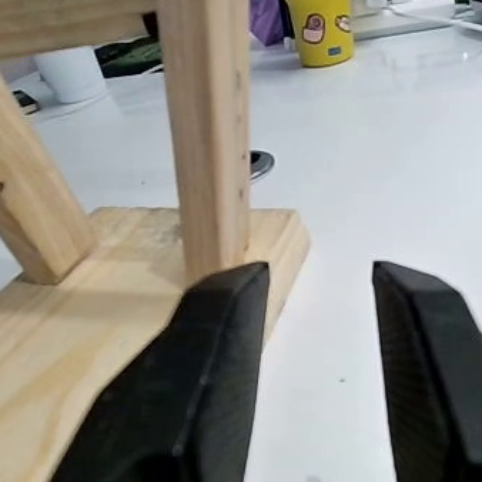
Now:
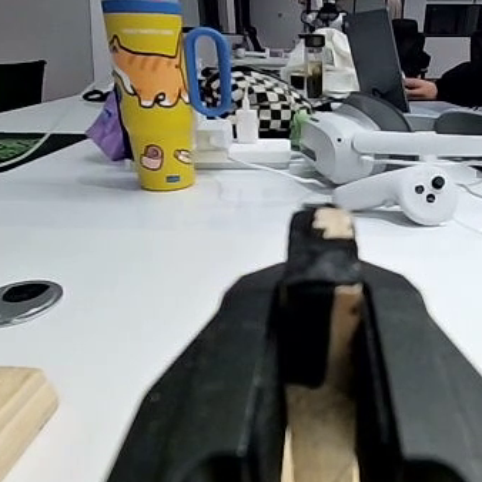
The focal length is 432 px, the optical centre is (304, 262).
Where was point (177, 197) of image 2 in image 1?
[340, 71]
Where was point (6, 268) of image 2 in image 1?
hidden
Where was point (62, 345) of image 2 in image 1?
[288, 202]
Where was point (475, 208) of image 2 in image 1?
out of view
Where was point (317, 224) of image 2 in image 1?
moved
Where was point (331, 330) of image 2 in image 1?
moved
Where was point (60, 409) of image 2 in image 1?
[310, 249]
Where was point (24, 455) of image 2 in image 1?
[295, 282]
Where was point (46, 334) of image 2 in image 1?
[270, 194]
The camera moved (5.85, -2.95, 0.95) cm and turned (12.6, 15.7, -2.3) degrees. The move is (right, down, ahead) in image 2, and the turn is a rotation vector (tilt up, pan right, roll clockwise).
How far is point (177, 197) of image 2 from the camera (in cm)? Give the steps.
Same point in image 1: (340, 71)
Lens distortion: small
Corrected for the turn = (340, 71) rotated by (-12.6, -15.7, 2.3) degrees = (227, 174)
Disparity in x = 227 - 177 = 50 px
Pixels from centre = 227 - 304 = -77 px
Depth = (focal length · move right - pixels from centre · move ahead) / disparity = (432 · 5.85 - (-77) · 0.95) / 50 = (2527.2 - (-73.15)) / 50 = 2600.35 / 50 = 52.0 cm
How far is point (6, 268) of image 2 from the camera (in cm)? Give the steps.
Same point in image 1: hidden, so can't triangulate
Depth by eye ≈ 34.5 cm
